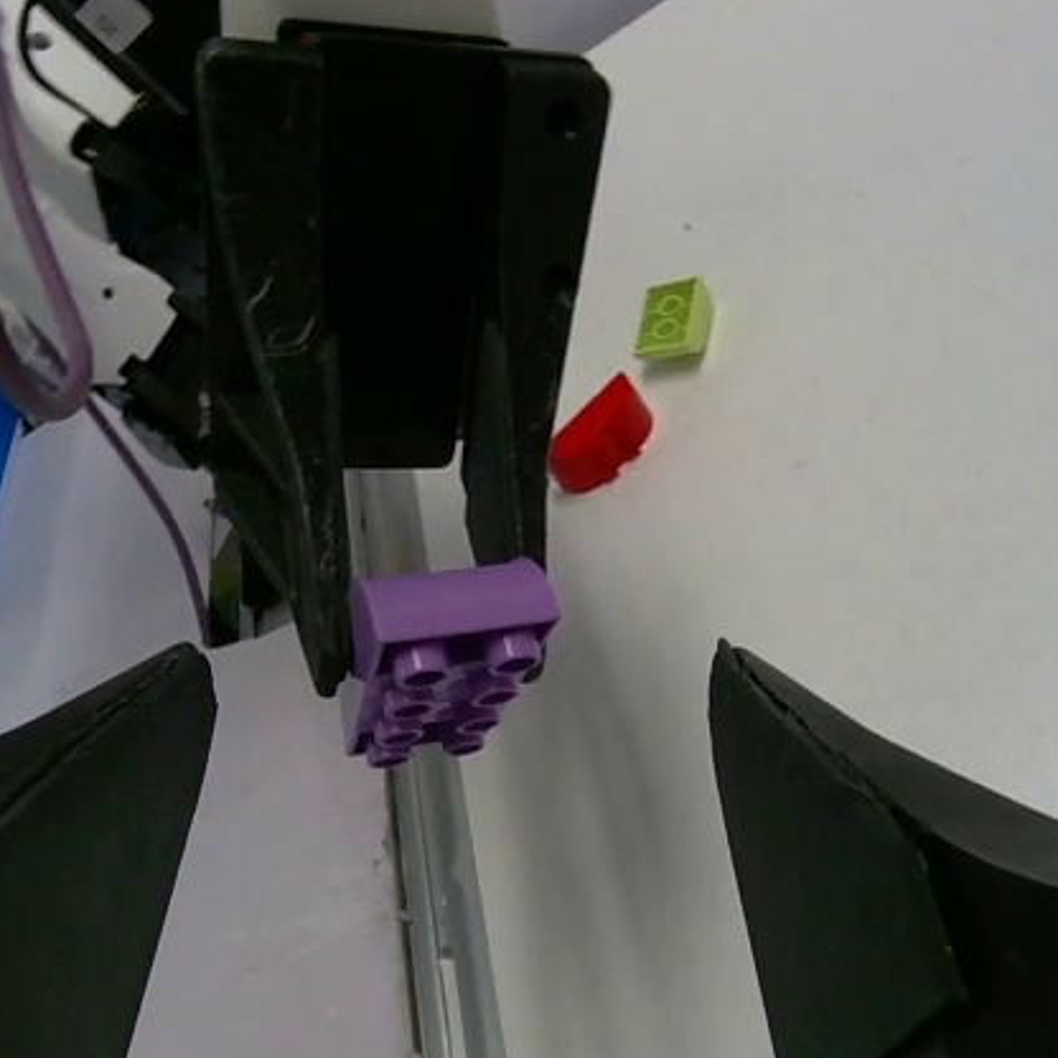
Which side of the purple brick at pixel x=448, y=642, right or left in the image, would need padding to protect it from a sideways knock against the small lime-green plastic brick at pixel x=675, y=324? right
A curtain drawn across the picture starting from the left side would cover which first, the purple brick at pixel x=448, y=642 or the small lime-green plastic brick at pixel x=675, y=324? the purple brick
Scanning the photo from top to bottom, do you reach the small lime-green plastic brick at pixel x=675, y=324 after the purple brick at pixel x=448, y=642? no
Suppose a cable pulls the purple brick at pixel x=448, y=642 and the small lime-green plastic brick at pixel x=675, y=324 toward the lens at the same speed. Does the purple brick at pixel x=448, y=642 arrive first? yes
